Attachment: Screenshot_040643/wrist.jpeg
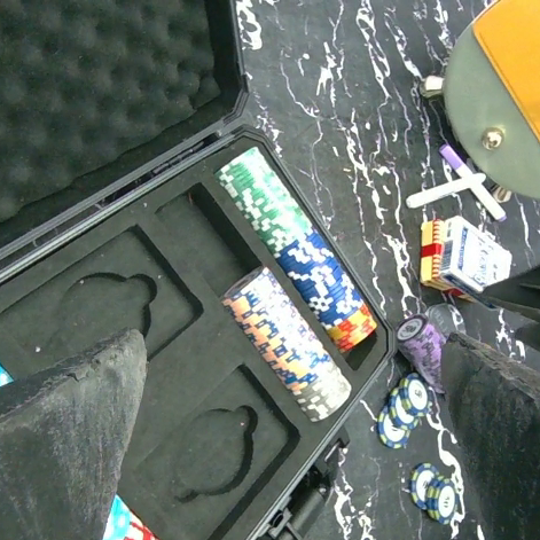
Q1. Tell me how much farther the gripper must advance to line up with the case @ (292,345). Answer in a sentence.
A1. In the pointing direction, the distance still to close between the jaws and the case @ (292,345) is 89 mm.

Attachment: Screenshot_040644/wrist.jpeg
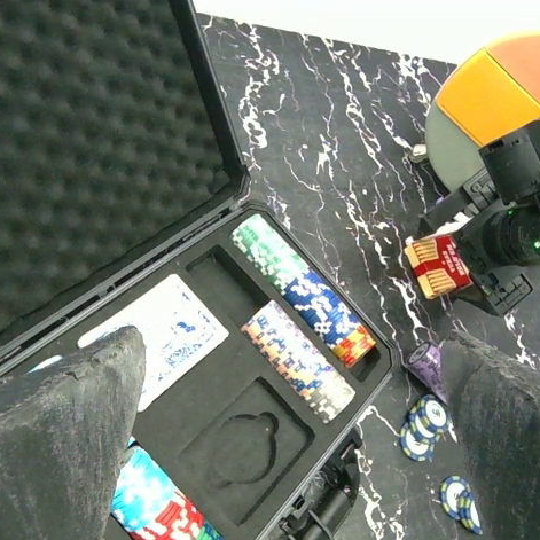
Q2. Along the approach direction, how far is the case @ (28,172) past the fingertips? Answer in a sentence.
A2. The case @ (28,172) lies ahead of the gripper tips, along the gripper axis, by 192 mm.

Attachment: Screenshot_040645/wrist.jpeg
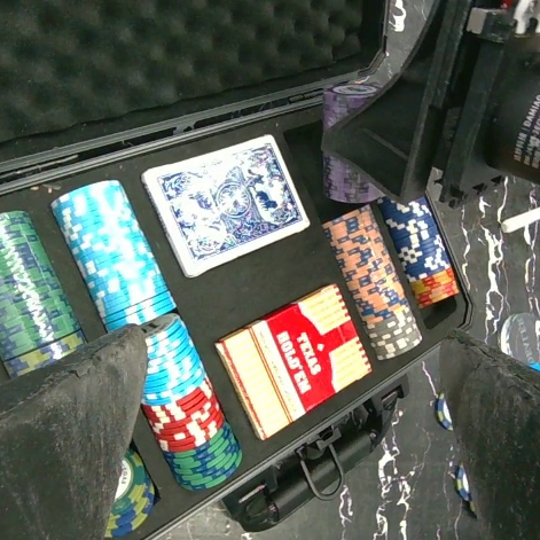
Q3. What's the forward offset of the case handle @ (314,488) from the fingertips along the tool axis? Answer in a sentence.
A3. In the pointing direction, the distance still to close between the jaws and the case handle @ (314,488) is 26 mm.

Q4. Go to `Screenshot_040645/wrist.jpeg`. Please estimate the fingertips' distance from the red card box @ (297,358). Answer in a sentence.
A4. The red card box @ (297,358) lies roughly 165 mm from the fingertips.

